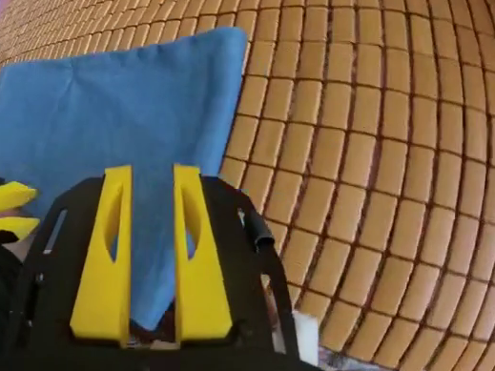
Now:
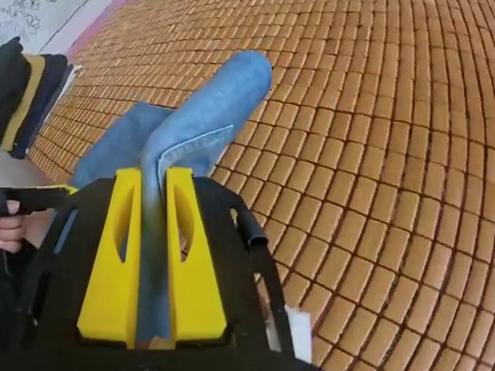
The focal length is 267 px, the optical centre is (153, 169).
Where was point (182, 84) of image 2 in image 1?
[75, 32]
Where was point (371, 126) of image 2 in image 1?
[260, 22]
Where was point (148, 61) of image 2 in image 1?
[48, 19]
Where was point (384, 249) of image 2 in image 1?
[289, 160]
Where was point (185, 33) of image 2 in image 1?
out of view
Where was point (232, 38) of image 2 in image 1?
out of view
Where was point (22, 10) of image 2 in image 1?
out of view
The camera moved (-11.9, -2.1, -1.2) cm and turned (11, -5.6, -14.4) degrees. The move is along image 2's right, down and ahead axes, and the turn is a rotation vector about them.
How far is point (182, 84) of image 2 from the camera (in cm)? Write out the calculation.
Match in image 1: (75, 32)
Lens distortion: too large to triangulate
Depth by eye: about 61.3 cm
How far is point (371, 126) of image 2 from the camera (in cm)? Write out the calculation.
Match in image 1: (260, 22)
Lens distortion: too large to triangulate
Depth by eye: about 30.3 cm
